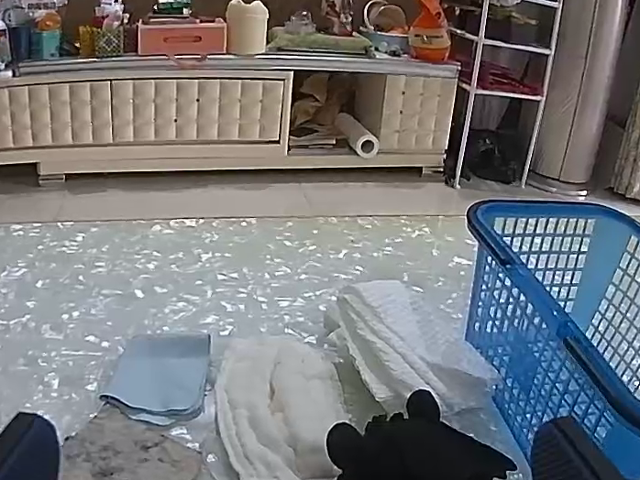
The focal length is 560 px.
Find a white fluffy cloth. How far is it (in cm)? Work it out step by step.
Pixel: (281, 399)
Endpoints: (217, 420), (346, 420)
Size in pixels = 346 - 217 = 129 px
Actual size: about 8.8 cm
Depth = focal length * actual size / size in pixels = 560 * 8.8 / 129 = 38.2 cm
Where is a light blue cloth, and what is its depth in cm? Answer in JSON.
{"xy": [158, 383], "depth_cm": 41.1}
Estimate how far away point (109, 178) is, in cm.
173.7
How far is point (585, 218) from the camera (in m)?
0.444
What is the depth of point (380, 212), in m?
1.687
